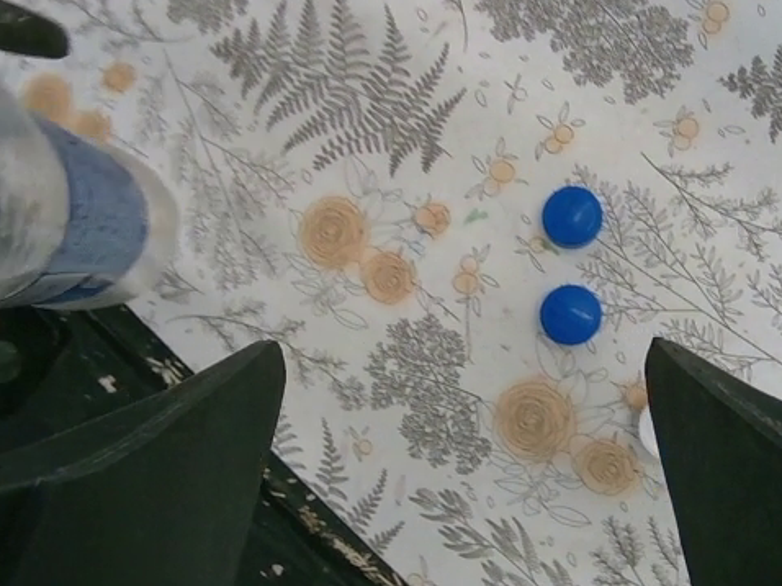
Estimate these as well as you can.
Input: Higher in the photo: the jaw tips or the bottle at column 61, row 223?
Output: The bottle at column 61, row 223.
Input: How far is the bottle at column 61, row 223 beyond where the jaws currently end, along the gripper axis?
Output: Approx. 1.1 cm.
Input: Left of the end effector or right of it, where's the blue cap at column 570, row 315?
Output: Right.
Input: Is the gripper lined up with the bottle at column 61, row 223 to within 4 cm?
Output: Nope.
